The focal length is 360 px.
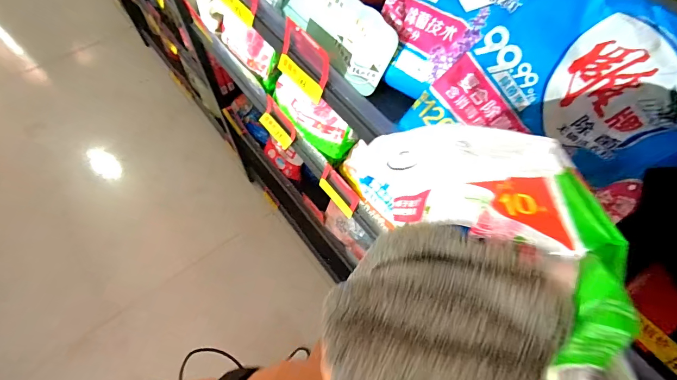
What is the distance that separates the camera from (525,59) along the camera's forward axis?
37.4 centimetres

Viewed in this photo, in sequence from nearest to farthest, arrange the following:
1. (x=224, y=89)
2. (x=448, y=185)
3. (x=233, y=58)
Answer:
(x=448, y=185)
(x=233, y=58)
(x=224, y=89)

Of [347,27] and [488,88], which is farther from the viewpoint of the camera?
[347,27]

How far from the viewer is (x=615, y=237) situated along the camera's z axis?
0.17m

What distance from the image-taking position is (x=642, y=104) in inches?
14.42

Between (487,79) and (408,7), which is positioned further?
(408,7)

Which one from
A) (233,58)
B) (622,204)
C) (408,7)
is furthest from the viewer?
(233,58)

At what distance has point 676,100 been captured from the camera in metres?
0.35

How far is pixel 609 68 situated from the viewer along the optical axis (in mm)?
363

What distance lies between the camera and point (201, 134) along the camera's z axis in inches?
91.68

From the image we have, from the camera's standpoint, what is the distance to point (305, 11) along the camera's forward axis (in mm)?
521

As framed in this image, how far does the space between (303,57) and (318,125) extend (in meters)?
0.19

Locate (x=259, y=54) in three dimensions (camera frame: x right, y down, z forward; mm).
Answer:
(-166, -285, 746)

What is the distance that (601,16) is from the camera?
1.139 ft

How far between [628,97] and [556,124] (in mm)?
71

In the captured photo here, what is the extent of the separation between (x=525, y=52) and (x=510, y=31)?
28 mm

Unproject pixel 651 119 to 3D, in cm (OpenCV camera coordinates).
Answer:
(32.5, -7.4, 36.9)

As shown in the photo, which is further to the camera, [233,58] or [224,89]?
[224,89]

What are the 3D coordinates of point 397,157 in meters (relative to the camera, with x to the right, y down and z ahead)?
(0.044, -0.024, 0.263)

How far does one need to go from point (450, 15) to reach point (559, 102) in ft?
0.51

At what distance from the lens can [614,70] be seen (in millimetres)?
362

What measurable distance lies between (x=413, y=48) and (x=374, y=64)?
0.05 meters

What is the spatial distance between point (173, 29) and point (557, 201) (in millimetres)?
1547
